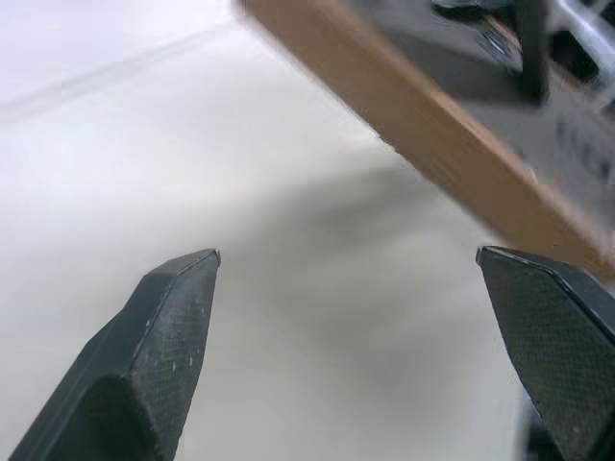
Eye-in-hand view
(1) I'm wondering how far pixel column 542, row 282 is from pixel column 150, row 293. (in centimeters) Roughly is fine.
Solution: 8 cm.
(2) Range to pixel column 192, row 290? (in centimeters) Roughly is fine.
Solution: 8 cm.
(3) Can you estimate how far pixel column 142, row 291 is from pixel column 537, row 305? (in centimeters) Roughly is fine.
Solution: 8 cm.
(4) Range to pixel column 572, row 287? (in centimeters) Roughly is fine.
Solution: 7 cm.
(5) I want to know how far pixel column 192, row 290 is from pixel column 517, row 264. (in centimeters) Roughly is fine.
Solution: 7 cm.
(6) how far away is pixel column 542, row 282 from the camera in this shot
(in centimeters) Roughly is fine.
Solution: 7 cm.
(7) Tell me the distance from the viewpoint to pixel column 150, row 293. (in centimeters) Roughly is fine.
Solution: 7 cm.
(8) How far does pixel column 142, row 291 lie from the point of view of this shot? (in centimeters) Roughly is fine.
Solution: 7 cm.
